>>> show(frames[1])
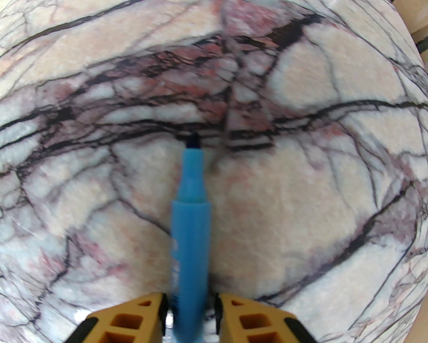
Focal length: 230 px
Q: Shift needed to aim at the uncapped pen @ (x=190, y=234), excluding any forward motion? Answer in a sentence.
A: To face the uncapped pen @ (x=190, y=234) head-on, the hand should translate 3 millimeters to the left and 28 millimeters up.
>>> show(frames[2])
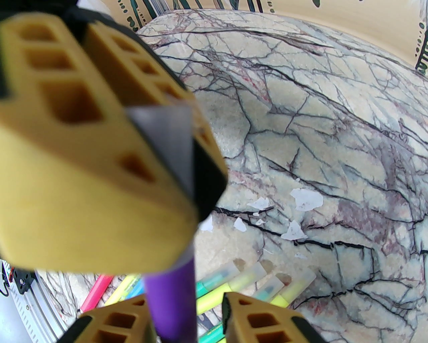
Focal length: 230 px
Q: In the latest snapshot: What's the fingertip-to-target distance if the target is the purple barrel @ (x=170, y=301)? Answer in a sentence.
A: The gap between the jaw tips and the purple barrel @ (x=170, y=301) is about 37 millimeters.
